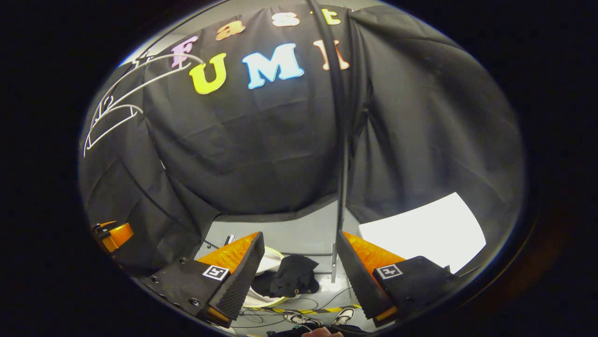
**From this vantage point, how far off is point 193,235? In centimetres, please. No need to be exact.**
95 centimetres

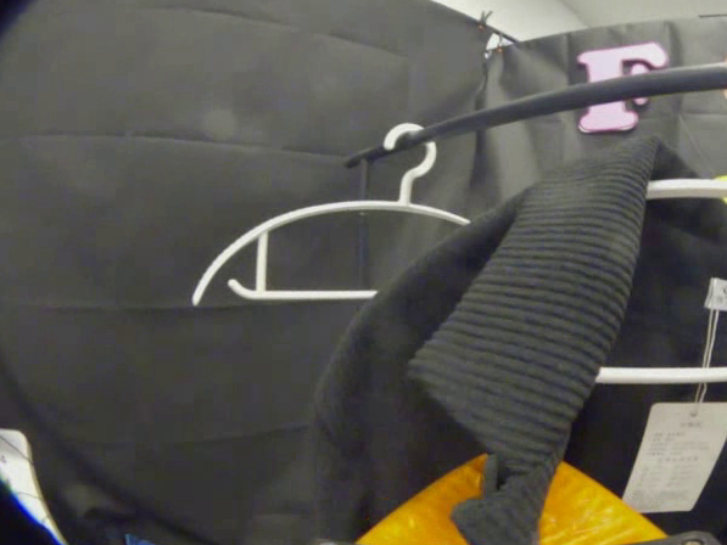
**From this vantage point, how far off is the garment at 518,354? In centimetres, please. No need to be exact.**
9 centimetres

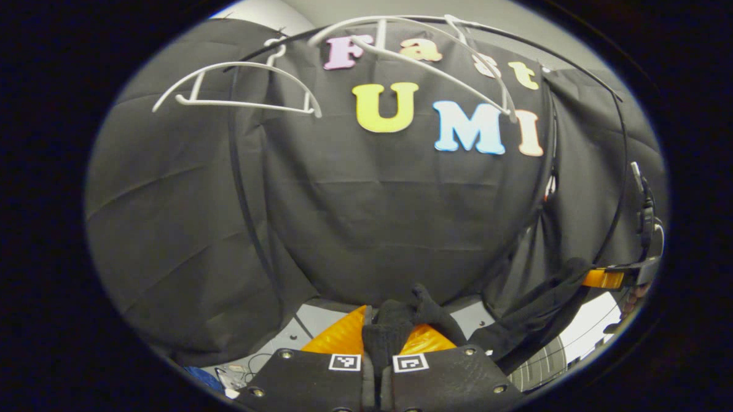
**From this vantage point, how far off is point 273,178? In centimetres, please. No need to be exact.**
93 centimetres

